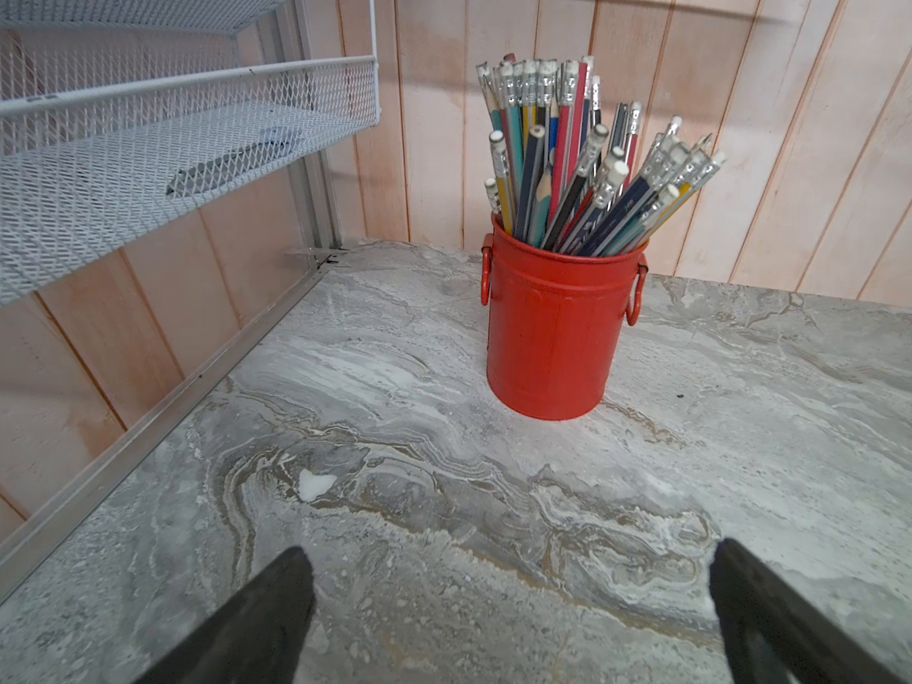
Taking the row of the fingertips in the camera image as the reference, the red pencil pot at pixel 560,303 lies above it.
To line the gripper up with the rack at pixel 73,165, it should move 16 centimetres left and 7 centimetres up.
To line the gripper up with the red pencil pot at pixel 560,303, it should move 3 centimetres right and 0 centimetres up.
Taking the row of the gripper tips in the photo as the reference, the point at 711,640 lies below it.
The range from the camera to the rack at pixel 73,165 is 15 centimetres.
